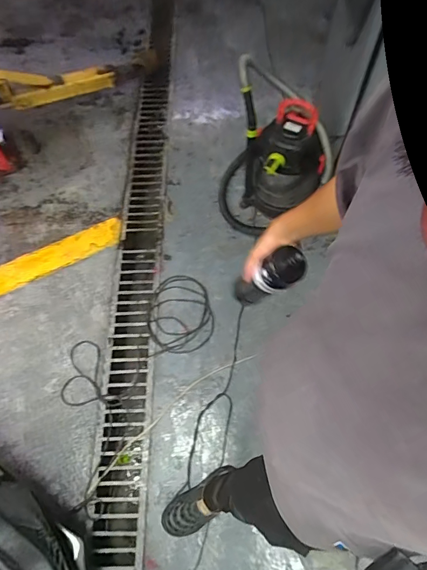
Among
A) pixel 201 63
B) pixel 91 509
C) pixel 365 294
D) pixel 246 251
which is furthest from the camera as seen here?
pixel 201 63

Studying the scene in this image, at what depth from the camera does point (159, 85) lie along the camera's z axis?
2235mm

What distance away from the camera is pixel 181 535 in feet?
4.308

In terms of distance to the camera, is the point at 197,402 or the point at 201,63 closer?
the point at 197,402

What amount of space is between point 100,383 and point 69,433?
0.698ft

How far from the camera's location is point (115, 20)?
2.343 m

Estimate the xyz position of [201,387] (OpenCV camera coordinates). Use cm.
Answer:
(-4.9, 41.2, 156.6)

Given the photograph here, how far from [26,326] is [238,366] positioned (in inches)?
37.18

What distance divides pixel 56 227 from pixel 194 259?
707mm

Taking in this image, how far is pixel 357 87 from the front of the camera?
4.906 ft

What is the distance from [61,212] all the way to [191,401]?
3.683 ft

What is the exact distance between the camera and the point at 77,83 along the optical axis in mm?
2103

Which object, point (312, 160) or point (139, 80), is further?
point (139, 80)

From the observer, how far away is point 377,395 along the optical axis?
12.58 inches

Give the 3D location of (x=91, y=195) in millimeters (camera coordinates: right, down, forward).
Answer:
(-624, -456, 1993)

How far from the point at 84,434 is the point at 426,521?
1446mm

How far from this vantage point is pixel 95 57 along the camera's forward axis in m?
2.276

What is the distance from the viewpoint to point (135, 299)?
1760 mm

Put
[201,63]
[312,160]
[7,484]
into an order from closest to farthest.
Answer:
[7,484]
[312,160]
[201,63]

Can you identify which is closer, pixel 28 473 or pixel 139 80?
pixel 28 473

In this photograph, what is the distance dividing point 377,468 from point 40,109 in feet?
8.046

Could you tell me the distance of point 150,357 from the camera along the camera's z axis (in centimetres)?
163.7

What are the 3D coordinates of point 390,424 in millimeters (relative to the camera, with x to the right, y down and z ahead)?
(139, 109, 305)
